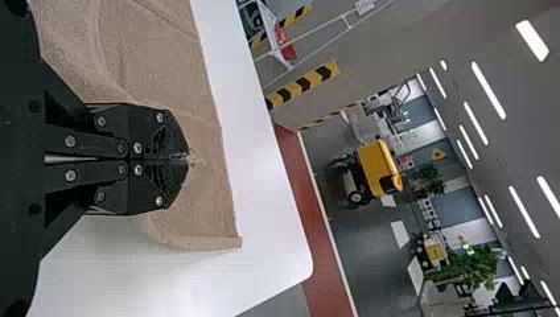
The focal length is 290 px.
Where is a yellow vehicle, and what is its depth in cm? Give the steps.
Location: (371, 178)
Edges: (358, 150), (377, 197)
Size in pixels = sqrt((377 - 358)^2 + (197 - 150)^2) = 51 px
Physical size ≈ 72.3 cm
Depth = focal length * physical size / size in pixels = 290 * 72.3 / 51 = 411.1 cm
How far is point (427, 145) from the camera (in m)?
12.245
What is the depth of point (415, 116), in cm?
1255.3
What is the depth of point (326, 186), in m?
3.519
